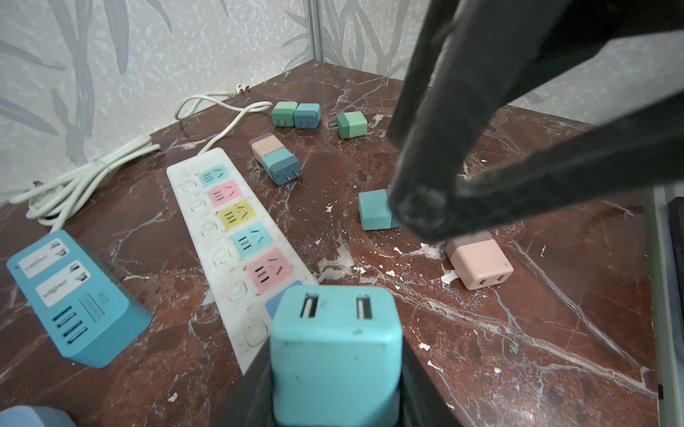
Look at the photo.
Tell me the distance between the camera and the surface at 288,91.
Approximately 556 mm.

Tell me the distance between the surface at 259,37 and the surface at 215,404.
Close to 682 mm.

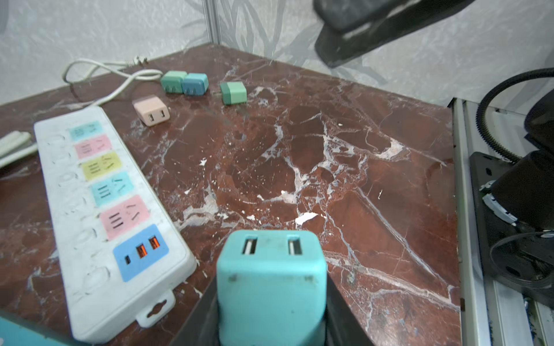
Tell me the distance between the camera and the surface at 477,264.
Approximately 195 mm.

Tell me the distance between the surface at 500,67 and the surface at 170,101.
Close to 655 mm.

